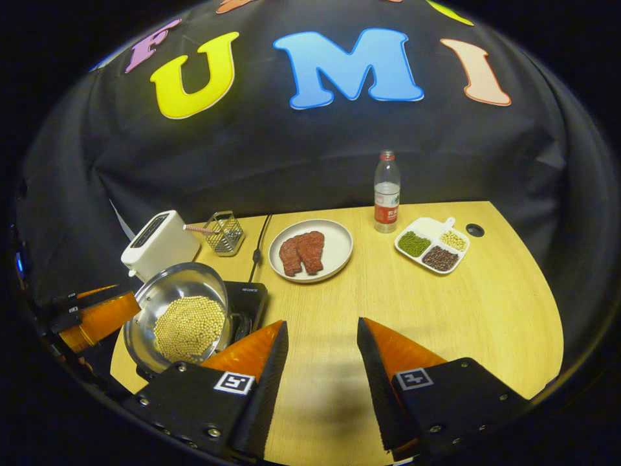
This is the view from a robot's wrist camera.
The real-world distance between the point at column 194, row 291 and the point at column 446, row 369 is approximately 43.5 centimeters.
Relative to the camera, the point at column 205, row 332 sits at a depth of 28.7 centimeters.
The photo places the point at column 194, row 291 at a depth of 36.5 centimeters.
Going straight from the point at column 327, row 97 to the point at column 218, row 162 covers 38.1 centimeters.
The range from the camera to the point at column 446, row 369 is 5.8 centimeters.
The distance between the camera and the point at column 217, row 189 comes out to 63.1 centimeters.
